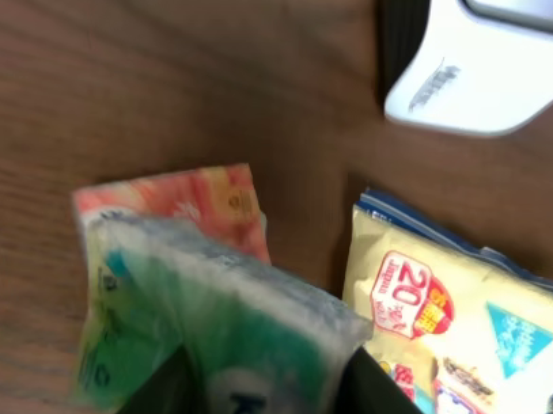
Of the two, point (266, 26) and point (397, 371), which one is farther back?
point (266, 26)
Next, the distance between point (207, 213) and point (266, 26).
128mm
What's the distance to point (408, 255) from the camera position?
190mm
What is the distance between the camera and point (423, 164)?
253mm
